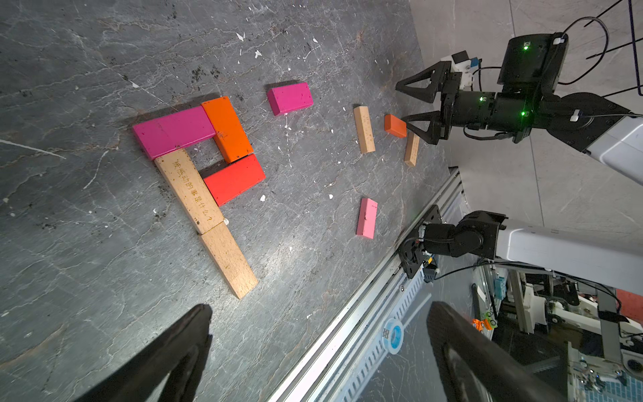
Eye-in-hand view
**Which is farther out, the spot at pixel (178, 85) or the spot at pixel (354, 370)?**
the spot at pixel (354, 370)

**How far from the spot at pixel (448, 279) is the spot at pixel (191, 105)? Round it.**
66cm

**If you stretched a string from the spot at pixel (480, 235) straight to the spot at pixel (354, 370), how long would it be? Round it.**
30cm

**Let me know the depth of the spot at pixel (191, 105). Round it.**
23cm

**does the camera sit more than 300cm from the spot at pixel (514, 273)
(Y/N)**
N

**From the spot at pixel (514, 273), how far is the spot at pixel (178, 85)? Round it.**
137cm

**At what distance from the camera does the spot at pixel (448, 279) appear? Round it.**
59cm

